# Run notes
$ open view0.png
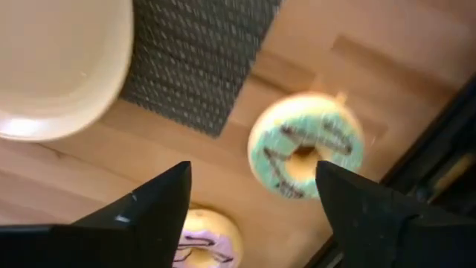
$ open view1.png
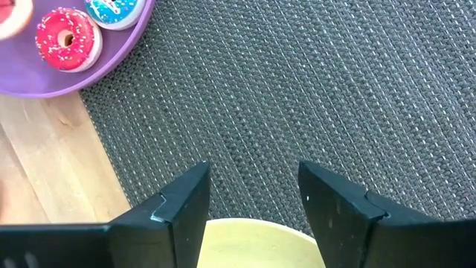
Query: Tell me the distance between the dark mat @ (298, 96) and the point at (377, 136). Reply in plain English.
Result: They're about 6.3 cm apart.
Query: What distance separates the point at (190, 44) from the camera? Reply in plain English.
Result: Approximately 19.5 cm.
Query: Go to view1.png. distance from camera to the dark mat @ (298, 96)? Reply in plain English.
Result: Roughly 18.3 cm from the viewpoint.
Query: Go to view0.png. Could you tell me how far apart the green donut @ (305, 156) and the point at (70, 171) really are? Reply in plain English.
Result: Roughly 21.4 cm in a straight line.
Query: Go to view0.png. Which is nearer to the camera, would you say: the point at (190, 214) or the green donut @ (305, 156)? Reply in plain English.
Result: The green donut @ (305, 156) is in front.
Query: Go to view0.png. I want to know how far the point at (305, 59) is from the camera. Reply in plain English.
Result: Estimated at 16.7 cm.
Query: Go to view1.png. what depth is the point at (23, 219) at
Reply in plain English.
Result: Roughly 21.3 cm.
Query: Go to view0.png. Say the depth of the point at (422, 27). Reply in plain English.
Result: Close to 15.4 cm.
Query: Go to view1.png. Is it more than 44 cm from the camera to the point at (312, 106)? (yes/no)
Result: No.
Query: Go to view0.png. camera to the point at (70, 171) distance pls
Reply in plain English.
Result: I'd say 22.6 cm.
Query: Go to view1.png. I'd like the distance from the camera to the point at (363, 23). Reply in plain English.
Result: About 17.8 cm from the camera.
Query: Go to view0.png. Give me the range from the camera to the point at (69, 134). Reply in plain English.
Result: Estimated at 19.2 cm.
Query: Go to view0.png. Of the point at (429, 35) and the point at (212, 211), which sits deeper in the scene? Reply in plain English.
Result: The point at (212, 211) is deeper.
